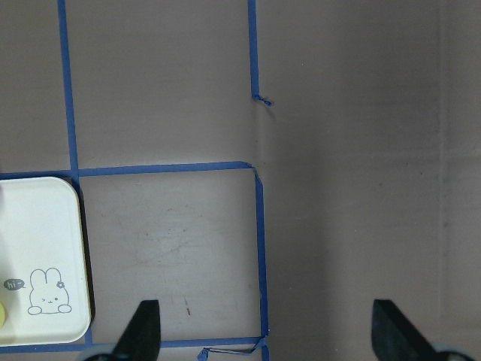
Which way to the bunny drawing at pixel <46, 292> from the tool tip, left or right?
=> left
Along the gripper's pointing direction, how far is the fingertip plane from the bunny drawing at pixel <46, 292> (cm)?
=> 29.2
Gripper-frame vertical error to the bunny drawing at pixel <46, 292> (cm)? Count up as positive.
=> -12.6
